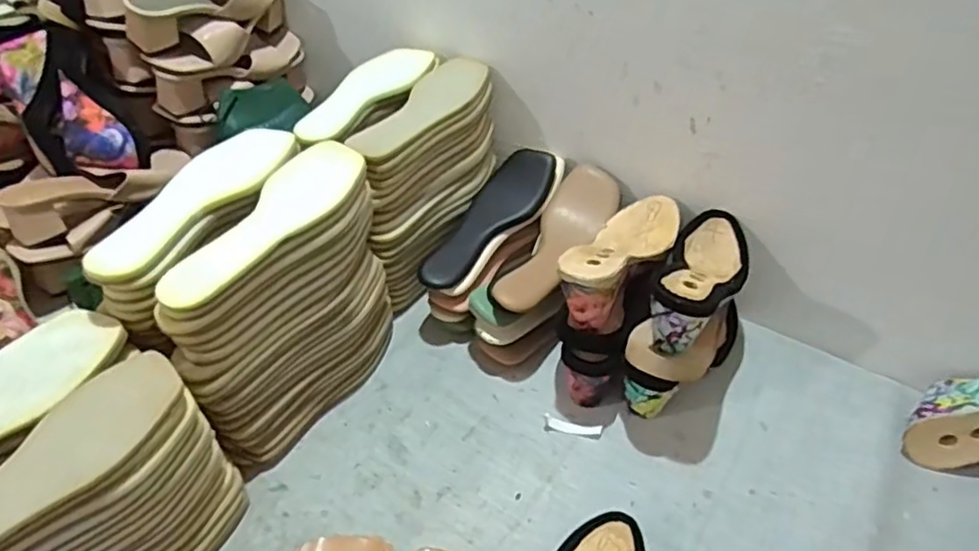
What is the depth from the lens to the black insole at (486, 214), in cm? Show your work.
Edge pixels: (549, 153), (440, 292)
True span across the view ≈ 21.8 cm
Apparent span = √((549 - 440)² + (292 - 153)²) = 177 px
Focal length ≈ 660 px
Distance = focal length · true span / apparent span = 660 · 21.8 / 177 = 81.3 cm
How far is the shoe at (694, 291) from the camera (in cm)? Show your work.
Edge pixels: (735, 217), (657, 352)
True span across the view ≈ 15.9 cm
Apparent span = √((735 - 657)² + (352 - 217)²) = 156 px
Distance = focal length · true span / apparent span = 660 · 15.9 / 156 = 67.3 cm
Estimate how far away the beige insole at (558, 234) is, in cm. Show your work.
Edge pixels: (608, 172), (500, 305)
True span across the view ≈ 19.9 cm
Apparent span = √((608 - 500)² + (305 - 172)²) = 171 px
Distance = focal length · true span / apparent span = 660 · 19.9 / 171 = 76.8 cm
